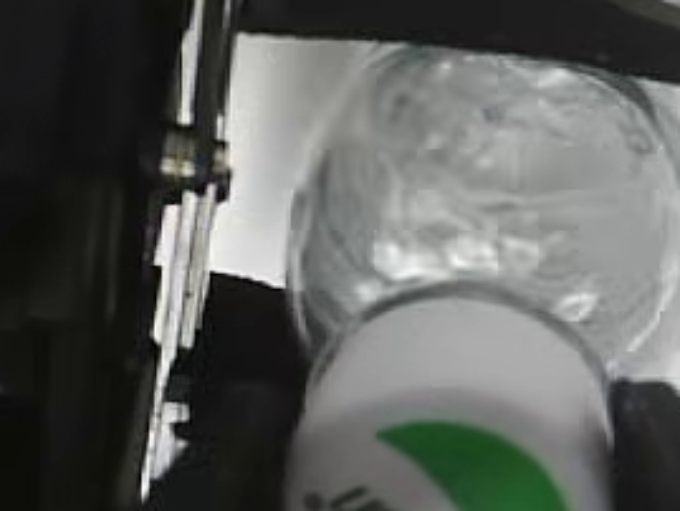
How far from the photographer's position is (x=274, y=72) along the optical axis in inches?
11.08

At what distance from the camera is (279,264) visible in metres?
0.300

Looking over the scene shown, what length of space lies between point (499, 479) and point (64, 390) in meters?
0.073

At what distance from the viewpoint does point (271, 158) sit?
28.9 centimetres

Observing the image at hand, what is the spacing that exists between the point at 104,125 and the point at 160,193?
0.018m

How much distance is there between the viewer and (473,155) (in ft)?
0.527

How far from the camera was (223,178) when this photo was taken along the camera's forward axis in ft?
0.527

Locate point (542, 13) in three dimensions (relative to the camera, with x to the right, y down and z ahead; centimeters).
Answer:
(2.5, -3.0, 15.3)

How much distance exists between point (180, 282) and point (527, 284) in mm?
54

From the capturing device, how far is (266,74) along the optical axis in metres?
0.282

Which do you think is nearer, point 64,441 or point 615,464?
point 615,464

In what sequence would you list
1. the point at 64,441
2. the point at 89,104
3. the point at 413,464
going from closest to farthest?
1. the point at 413,464
2. the point at 89,104
3. the point at 64,441

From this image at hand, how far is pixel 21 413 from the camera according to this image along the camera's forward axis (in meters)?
0.170

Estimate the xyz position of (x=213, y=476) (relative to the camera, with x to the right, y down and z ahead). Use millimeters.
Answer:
(-10, 17, 100)

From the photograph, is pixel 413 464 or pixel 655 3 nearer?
pixel 413 464

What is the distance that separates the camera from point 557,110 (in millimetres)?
160

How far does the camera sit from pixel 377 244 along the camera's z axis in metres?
0.163

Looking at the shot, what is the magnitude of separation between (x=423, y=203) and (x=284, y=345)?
0.044m

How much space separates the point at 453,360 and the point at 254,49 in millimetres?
183

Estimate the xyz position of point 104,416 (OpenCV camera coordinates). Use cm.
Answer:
(-3.1, 2.1, 17.0)

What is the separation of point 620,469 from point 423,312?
2.3 cm

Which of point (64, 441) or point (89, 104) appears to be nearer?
point (89, 104)

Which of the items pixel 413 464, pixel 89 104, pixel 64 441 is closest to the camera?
pixel 413 464
